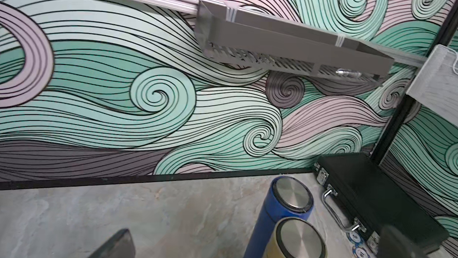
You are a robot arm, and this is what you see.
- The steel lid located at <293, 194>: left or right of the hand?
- It's right for the steel lid located at <293, 194>.
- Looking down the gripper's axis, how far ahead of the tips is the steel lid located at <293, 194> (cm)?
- Approx. 18.1 cm.
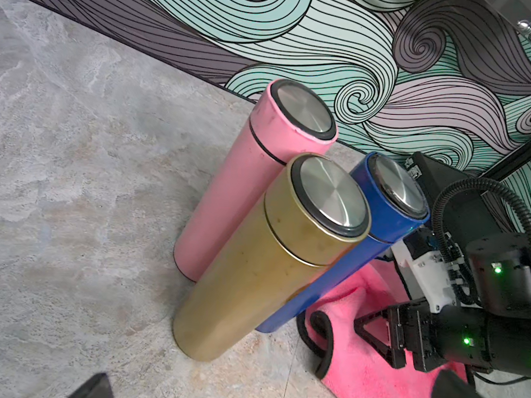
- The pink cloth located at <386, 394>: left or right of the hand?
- It's right for the pink cloth located at <386, 394>.
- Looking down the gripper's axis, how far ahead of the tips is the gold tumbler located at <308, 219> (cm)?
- Approx. 9.1 cm.
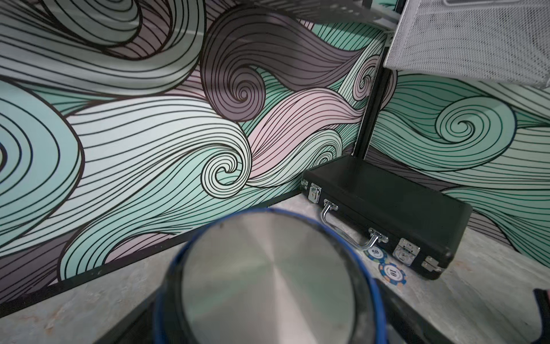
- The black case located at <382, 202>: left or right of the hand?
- It's right for the black case.
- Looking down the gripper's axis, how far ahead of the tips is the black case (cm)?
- Approx. 25.5 cm.
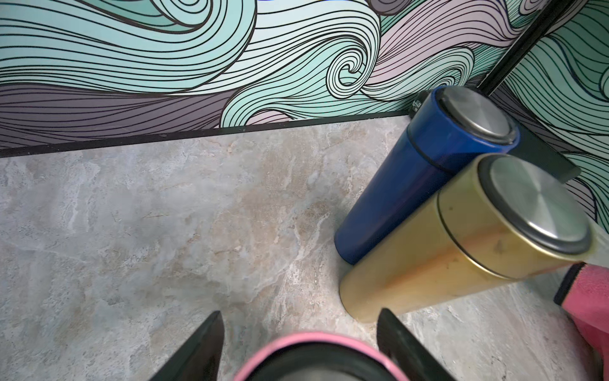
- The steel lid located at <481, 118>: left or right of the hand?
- It's right for the steel lid located at <481, 118>.
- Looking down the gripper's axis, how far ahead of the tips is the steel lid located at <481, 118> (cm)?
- Approx. 8.5 cm.
